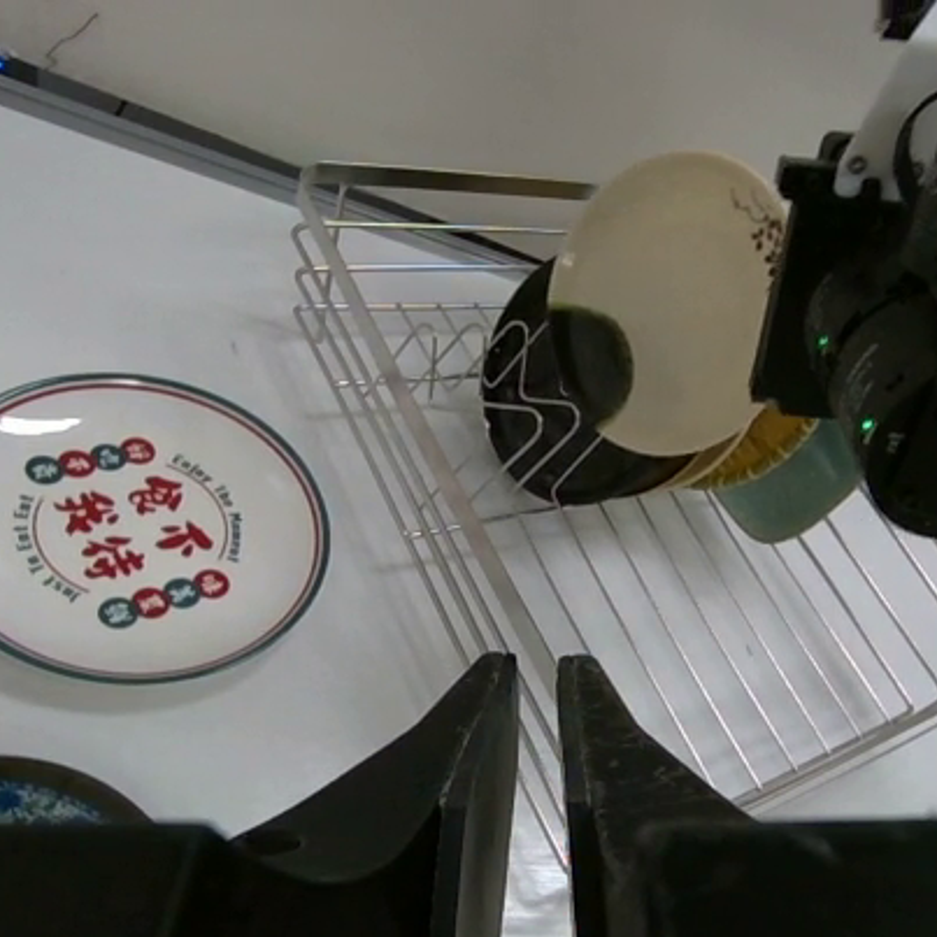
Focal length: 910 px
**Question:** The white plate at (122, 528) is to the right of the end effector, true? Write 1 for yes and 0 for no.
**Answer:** 0

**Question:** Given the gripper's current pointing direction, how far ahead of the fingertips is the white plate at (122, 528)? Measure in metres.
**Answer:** 0.205 metres

